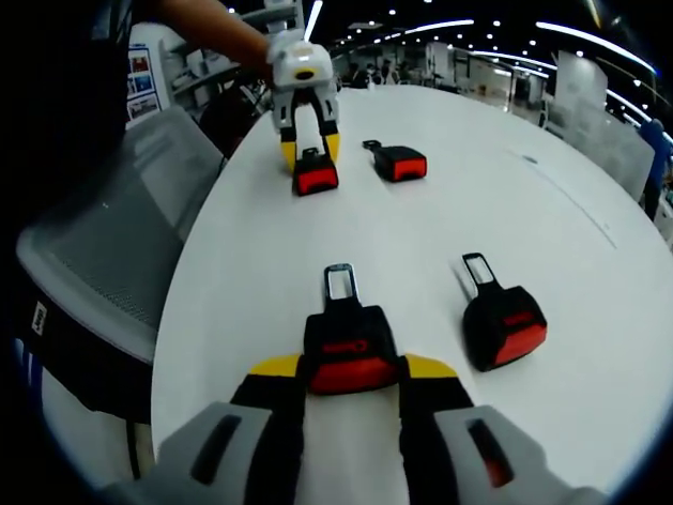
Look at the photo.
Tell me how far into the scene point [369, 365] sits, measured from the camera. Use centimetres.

~10.0 cm

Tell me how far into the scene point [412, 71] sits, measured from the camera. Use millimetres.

~4250 mm

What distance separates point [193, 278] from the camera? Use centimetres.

~19.3 cm

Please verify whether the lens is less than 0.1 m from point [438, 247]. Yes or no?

No

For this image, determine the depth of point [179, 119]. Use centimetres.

~32.1 cm

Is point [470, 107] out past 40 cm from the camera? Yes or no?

Yes

